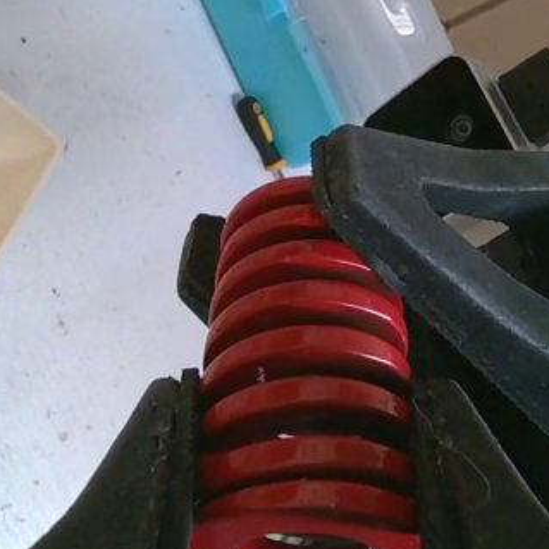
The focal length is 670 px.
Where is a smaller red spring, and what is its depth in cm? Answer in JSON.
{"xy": [305, 494], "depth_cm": 7.3}
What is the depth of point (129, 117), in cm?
43.3
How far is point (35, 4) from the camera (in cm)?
40.2
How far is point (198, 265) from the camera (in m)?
0.119
